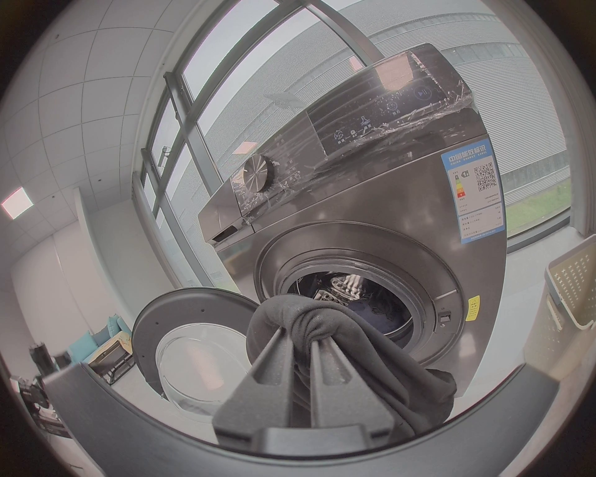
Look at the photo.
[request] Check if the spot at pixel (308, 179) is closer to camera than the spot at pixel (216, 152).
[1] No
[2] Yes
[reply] 2
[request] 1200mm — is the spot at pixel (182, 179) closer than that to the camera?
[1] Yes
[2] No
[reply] 2
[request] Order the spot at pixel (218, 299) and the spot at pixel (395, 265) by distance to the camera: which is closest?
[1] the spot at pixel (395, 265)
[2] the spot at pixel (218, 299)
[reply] 1
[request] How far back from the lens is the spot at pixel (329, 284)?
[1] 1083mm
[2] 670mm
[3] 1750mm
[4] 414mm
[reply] 2
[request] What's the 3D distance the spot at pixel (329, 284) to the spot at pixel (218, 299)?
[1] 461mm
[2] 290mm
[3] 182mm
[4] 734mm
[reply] 1
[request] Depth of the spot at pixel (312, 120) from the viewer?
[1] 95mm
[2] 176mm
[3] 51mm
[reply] 2
